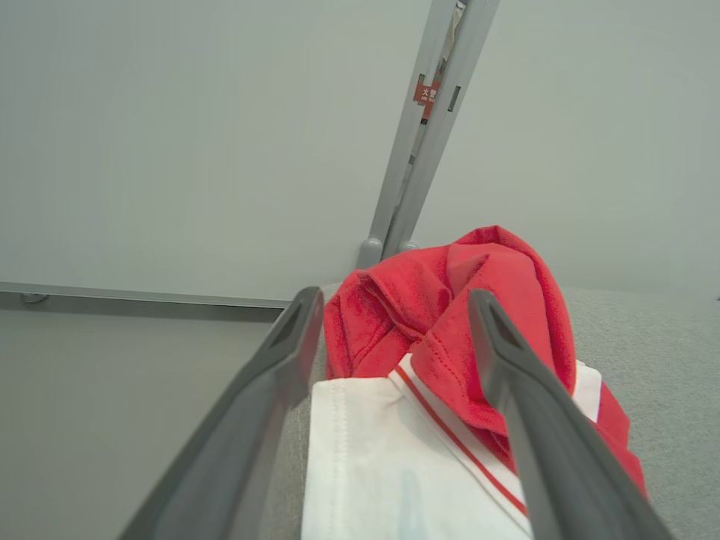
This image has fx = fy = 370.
does the spot at pixel (597, 55) sit closer to the lens than the clothing seen at (502, 277) does
no

i need the depth for the spot at pixel (128, 379)
Answer in mm. No need to be exact.
586 millimeters from the camera.

Give the 3D distance separating the clothing seen at (502, 277) and the spot at pixel (199, 31). Answer in mm. No need to be exact.
Roughly 463 millimeters in a straight line.

What's the camera's distance to the spot at pixel (15, 108), in mm? No need to be exact.
Maybe 448 millimeters.

Who's farther from the camera here, the spot at pixel (28, 171) or the spot at pixel (199, 31)?
My answer is the spot at pixel (28, 171).

Find the distance between the spot at pixel (10, 272) and the camera. Answer in mm. No need to be exact.
581 millimeters from the camera.

i need the depth for the spot at pixel (320, 434)
Answer in mm. No need to be exact.
Estimated at 177 millimeters.

Find the distance between the spot at pixel (597, 55) and the spot at pixel (320, 434). Answer in mm. No need to be exact.
Straight line: 622 millimeters.

